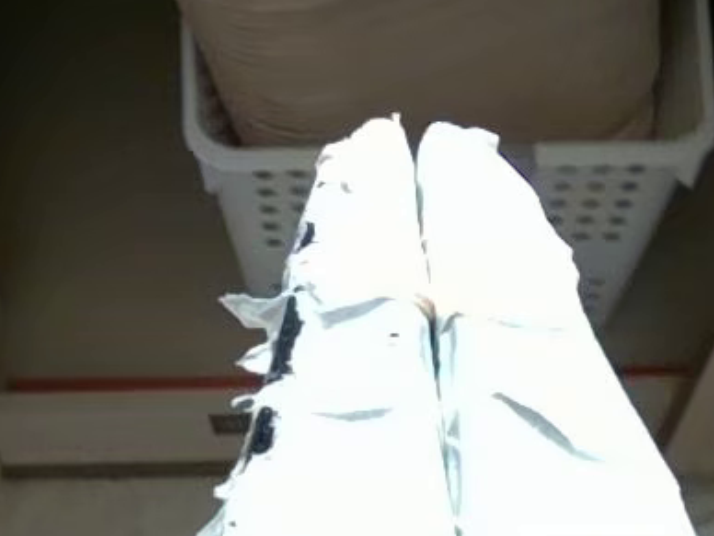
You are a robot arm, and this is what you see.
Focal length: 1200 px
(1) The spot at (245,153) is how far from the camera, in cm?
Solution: 57.1
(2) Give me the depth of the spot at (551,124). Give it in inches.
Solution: 23.9
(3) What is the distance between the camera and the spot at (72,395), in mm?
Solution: 679
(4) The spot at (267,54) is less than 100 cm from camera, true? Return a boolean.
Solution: True
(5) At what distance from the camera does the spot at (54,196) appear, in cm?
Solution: 80.1
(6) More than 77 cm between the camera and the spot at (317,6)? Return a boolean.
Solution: False
